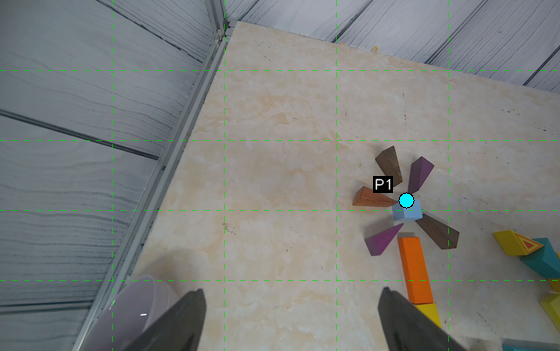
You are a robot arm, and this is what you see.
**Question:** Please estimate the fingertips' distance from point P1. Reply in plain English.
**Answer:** Approximately 29.0 cm.

